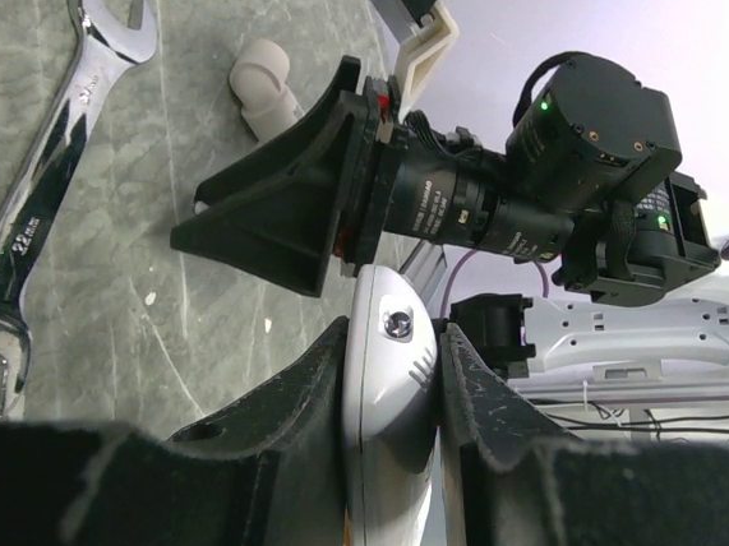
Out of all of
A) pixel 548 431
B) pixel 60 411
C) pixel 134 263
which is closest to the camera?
pixel 548 431

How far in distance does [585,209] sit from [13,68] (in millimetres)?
265

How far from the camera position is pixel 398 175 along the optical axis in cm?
27.0

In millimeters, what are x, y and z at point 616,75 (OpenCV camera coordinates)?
(113, -89, 235)

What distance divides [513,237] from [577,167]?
0.212 feet

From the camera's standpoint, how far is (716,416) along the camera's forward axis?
2.484 ft

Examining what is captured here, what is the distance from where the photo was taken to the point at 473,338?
509 millimetres

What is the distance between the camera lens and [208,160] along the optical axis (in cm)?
35.3

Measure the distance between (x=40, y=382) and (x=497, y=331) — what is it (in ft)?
1.199

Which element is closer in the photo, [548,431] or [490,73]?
[548,431]

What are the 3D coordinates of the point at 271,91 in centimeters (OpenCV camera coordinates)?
(-6.1, -12.1, 37.2)

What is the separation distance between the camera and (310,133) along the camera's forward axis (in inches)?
12.41

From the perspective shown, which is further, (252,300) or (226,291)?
(252,300)

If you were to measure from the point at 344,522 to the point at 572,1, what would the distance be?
69.5 cm

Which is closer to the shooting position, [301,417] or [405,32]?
[301,417]

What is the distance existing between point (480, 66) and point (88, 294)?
58.9cm

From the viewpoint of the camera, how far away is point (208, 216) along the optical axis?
0.277 m

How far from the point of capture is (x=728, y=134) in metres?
0.643

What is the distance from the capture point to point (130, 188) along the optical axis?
0.294 m

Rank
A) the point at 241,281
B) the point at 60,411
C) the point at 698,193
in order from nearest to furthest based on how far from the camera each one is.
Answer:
the point at 60,411, the point at 698,193, the point at 241,281

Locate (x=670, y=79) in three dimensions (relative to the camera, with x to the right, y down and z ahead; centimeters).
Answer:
(37.8, -23.9, 63.8)

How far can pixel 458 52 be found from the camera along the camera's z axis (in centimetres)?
70.5
